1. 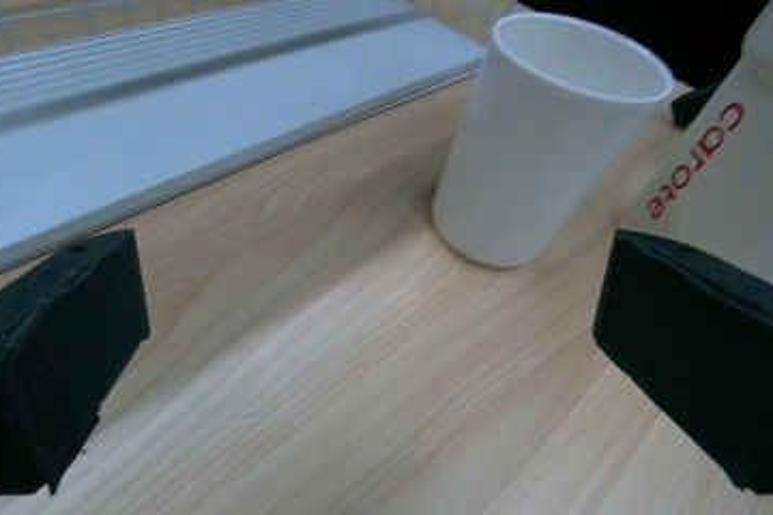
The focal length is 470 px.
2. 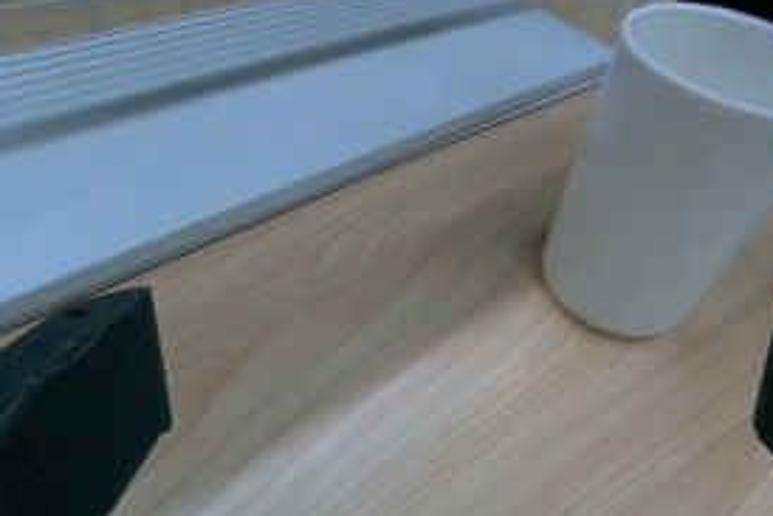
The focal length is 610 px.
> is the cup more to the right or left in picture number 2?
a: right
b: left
a: right
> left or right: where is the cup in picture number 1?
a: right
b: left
a: right
